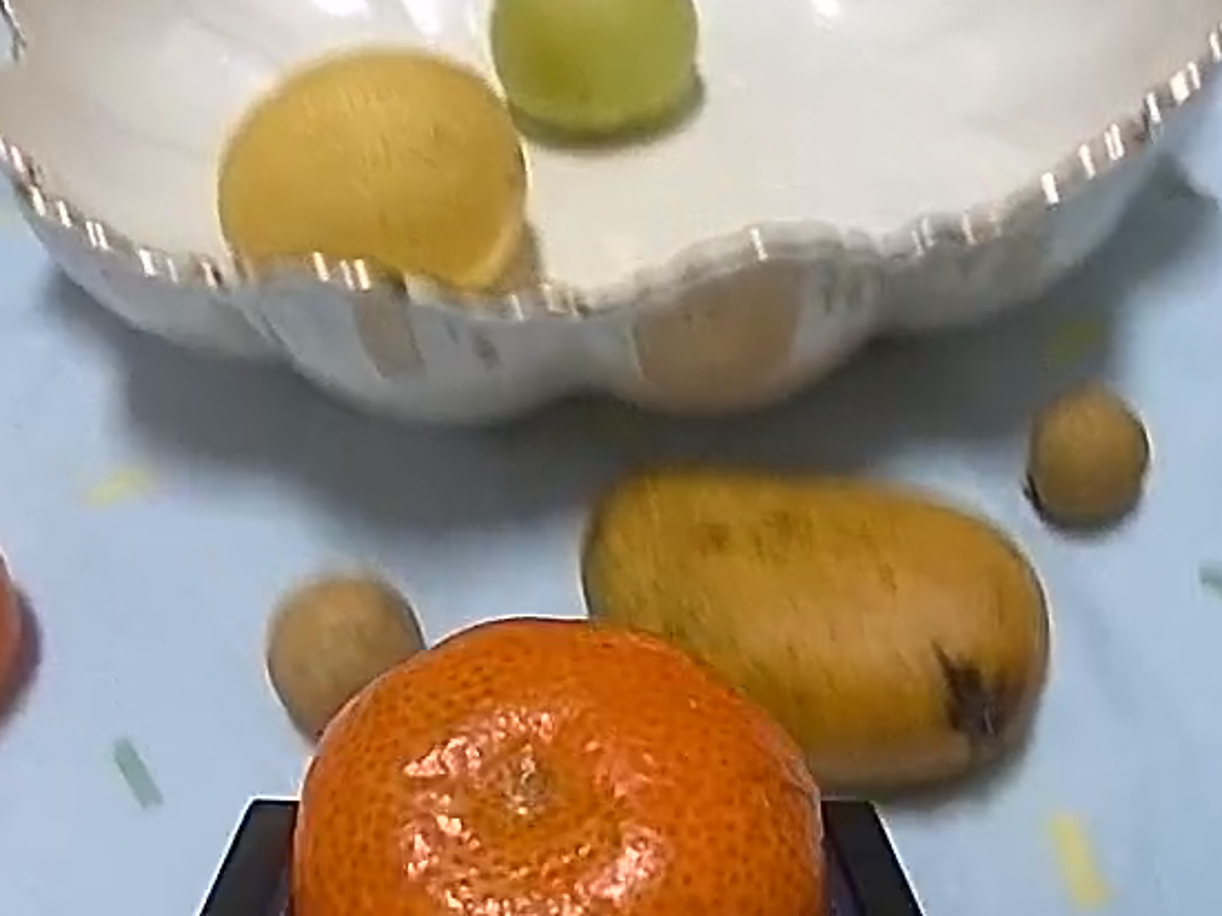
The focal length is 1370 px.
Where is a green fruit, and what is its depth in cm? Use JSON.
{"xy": [597, 32], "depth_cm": 28.7}
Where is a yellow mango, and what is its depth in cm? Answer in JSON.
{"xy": [819, 619], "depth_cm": 18.6}
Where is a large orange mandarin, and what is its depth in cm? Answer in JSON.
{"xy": [564, 881], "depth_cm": 9.3}
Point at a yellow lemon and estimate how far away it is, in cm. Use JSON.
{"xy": [375, 171], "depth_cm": 24.1}
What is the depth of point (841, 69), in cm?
32.1
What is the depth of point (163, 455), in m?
0.268
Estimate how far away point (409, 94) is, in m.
0.244
